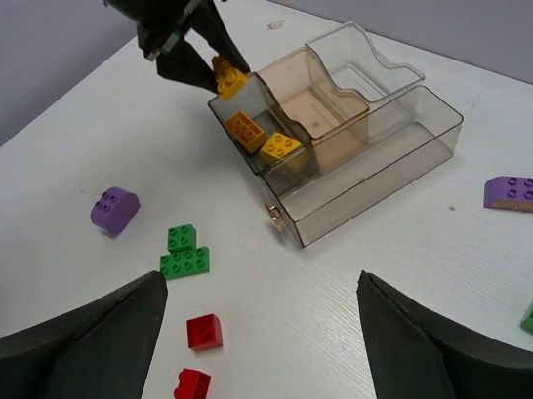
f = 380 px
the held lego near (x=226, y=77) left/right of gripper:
left
